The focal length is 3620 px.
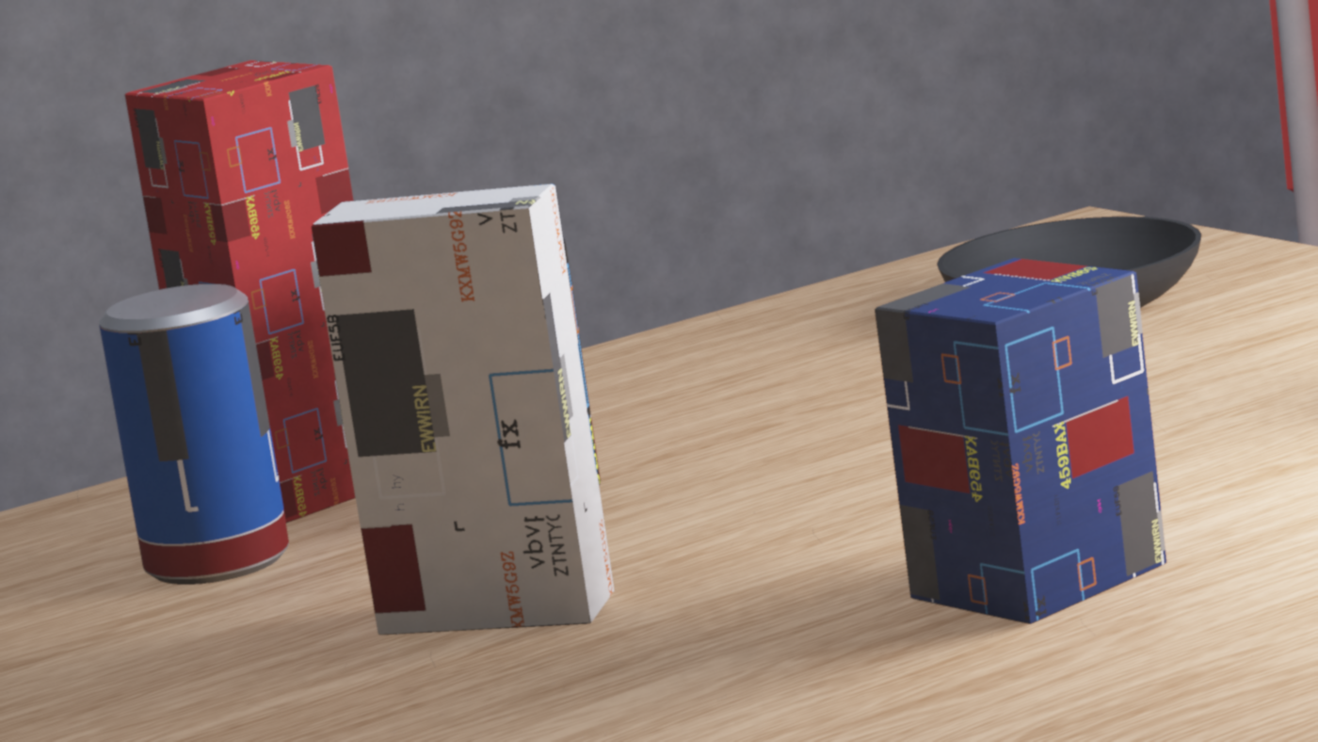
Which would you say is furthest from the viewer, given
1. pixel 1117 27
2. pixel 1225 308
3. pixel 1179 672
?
pixel 1117 27

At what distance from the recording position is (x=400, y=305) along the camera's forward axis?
1449 mm

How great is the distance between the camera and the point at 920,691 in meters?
1.340

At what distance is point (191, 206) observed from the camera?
164.9cm

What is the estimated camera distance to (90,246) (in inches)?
182.24

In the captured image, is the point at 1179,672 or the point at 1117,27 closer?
the point at 1179,672

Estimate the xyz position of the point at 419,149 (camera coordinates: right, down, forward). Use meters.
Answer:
(-0.314, -0.291, 4.746)

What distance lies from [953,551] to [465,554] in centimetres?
20.2

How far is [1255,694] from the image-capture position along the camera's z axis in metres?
1.291

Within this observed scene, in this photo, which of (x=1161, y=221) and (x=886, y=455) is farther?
(x=1161, y=221)

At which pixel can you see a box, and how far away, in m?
(1021, 437), 1.380 m

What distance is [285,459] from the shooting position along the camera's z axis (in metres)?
1.668

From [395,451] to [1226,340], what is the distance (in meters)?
0.482

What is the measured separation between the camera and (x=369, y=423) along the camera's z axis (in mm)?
1467

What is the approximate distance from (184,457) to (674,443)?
25.3 centimetres

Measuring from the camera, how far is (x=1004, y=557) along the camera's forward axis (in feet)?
4.579

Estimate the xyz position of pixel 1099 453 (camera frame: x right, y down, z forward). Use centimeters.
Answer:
(17.1, 3.2, 141.0)
